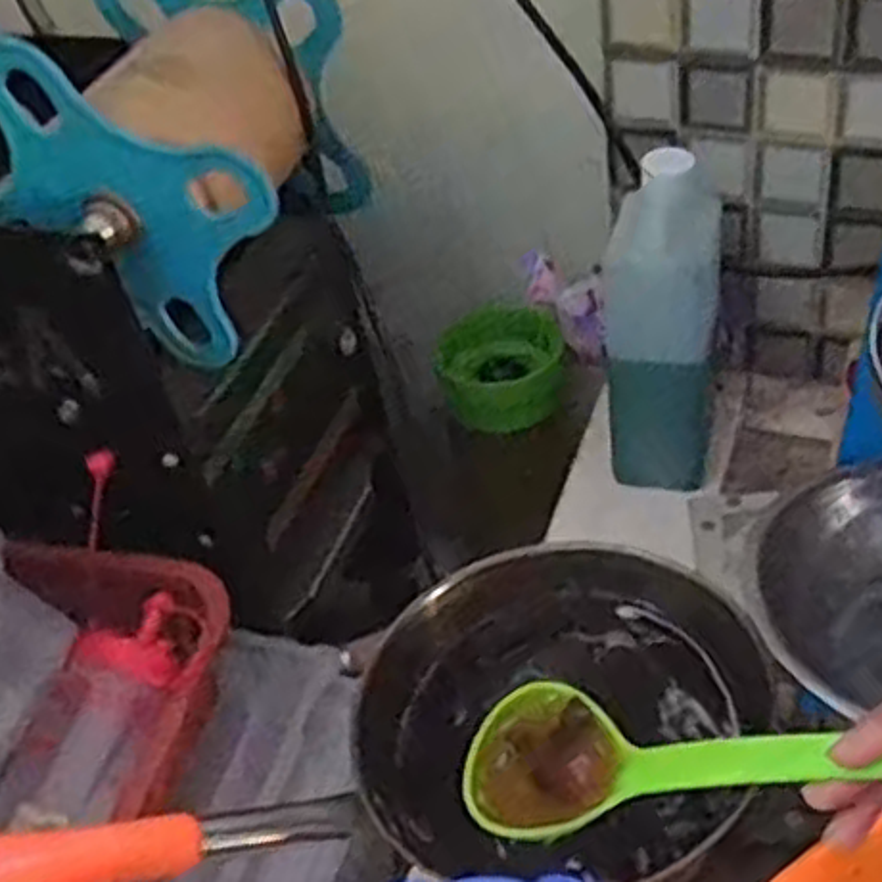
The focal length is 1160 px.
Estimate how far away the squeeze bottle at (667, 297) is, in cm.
73.7
